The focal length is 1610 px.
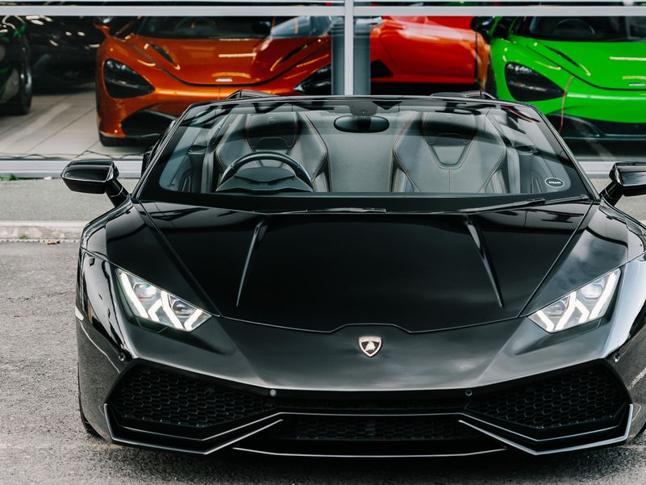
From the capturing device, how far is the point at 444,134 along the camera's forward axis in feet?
21.4

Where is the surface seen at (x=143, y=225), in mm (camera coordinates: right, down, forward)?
(-652, -62, 5876)

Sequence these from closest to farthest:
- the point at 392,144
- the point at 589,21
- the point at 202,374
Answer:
the point at 202,374 < the point at 392,144 < the point at 589,21

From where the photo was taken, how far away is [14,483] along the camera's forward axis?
5355mm

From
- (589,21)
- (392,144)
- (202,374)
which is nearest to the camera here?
(202,374)

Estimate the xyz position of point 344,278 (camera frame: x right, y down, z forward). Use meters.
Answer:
(0.07, 0.12, 5.43)

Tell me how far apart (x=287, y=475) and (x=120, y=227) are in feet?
3.85

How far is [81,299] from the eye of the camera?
5.62m

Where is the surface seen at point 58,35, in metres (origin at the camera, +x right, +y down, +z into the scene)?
(-2.10, -1.64, 12.87)

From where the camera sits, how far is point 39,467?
5.54 meters

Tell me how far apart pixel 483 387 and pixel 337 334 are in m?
0.50

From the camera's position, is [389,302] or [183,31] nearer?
[389,302]

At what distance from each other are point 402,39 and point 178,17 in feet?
5.95

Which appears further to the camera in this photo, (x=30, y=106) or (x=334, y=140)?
(x=30, y=106)

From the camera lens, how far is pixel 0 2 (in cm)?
1286

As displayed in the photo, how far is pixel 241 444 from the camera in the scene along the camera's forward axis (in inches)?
202

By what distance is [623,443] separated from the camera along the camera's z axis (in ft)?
17.5

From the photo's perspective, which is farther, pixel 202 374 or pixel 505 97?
pixel 505 97

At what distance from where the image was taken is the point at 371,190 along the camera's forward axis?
6.17m

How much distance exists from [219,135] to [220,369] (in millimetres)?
1679

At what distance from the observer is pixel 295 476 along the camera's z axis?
536 centimetres

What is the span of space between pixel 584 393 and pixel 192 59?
8.12 metres

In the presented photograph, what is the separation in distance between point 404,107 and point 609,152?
6543mm
